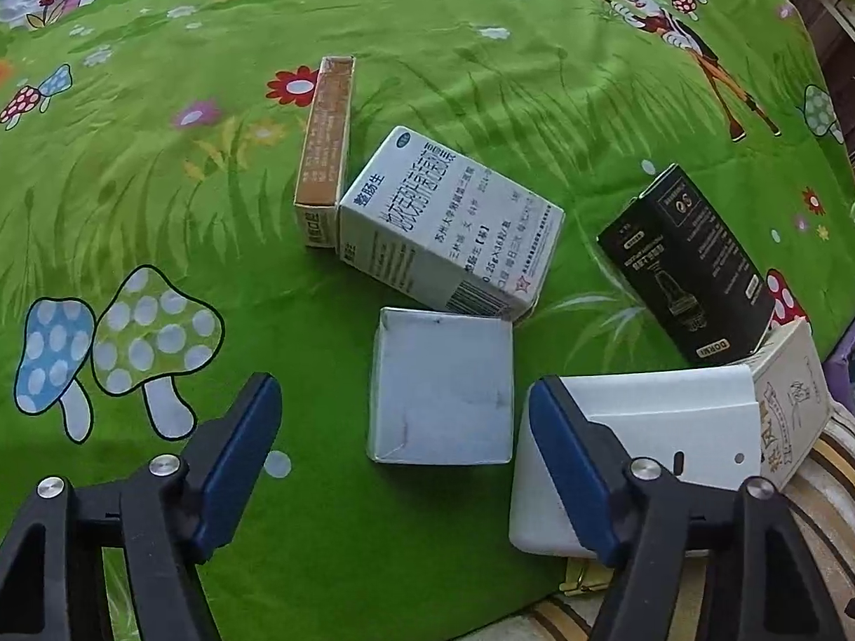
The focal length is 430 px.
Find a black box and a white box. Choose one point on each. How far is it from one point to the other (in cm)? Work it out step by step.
Black box: pixel (670, 243), depth ≈ 15.0 cm
White box: pixel (432, 224), depth ≈ 13.2 cm
Gap across the image ≈ 9.8 cm
Depth gap = 15.0 - 13.2 = 1.8 cm
Straight-line distance = √(gap across the image² + depth gap²) = √(9.8² + 1.8²) = 10.0 cm
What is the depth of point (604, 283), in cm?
17.8
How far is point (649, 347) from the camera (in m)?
0.17
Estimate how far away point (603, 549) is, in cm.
6.0
